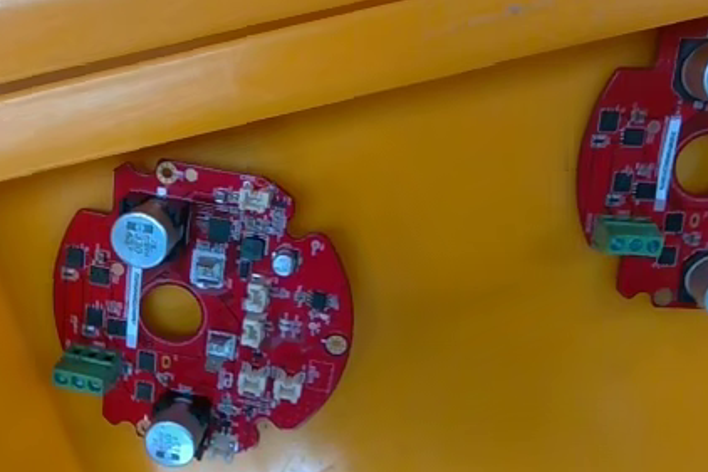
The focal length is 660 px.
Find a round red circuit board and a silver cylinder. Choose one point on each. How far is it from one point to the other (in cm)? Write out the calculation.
Round red circuit board: pixel (255, 340), depth ~ 19.0 cm
Silver cylinder: pixel (146, 236), depth ~ 17.3 cm
Offset in the image plane ~ 4.0 cm
Depth offset = 19.0 - 17.3 = 1.7 cm
Distance = sqrt(offset in the image plane**2 + depth offset**2) = sqrt(4.0**2 + 1.7**2) = 4.3 cm
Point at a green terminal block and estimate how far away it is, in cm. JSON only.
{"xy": [611, 236], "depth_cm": 18.9}
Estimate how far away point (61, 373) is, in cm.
19.3
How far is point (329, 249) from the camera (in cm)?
18.6
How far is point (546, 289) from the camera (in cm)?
21.1
